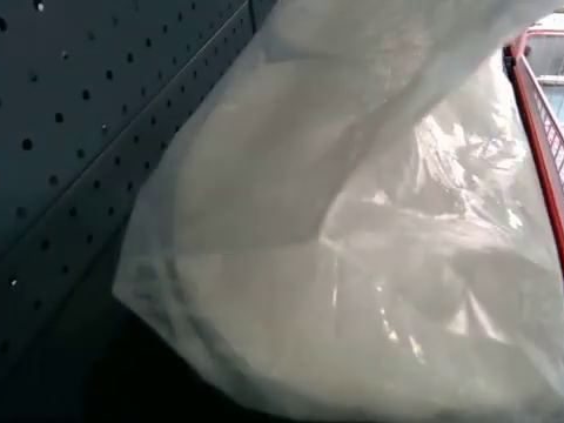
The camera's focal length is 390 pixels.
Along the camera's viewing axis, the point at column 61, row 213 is 24.5 cm out.
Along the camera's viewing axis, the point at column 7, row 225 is 21.8 cm out.
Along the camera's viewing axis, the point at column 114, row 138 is 28.4 cm out.
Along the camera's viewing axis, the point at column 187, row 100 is 35.9 cm out.
